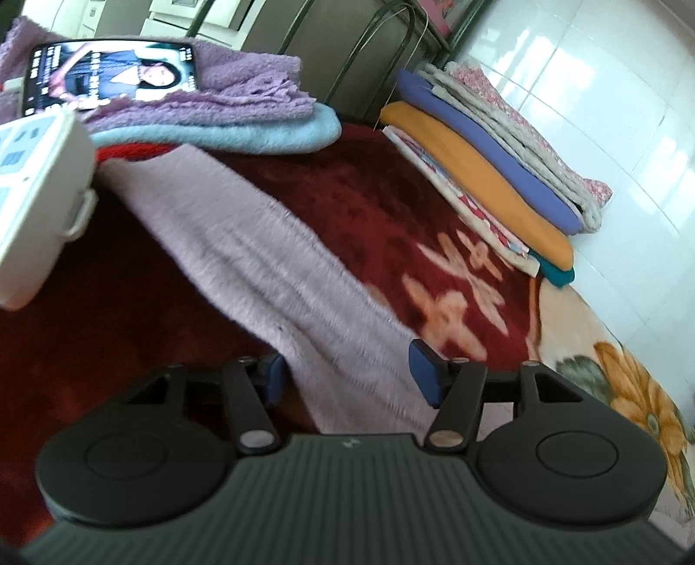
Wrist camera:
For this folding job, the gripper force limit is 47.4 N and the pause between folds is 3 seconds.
Prompt: Need depth of the blanket located at (369,196) from the camera. [cm] Round it.
Response: 35 cm

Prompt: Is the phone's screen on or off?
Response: On, showing a picture

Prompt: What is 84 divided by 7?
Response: It's 12

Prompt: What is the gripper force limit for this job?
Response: The gripper force limit is 47.4 N.

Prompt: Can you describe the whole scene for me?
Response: A dark red, plush cover with a pale flower pattern is spread out, and a long lilac piece of knitted fabric lies across it towards the gripper. Stacks of folded cloth sit further back, one of them with a phone on top. A shiny tiled wall is on the right, and part of a white device shows on the left.

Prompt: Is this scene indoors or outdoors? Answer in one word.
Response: Indoors

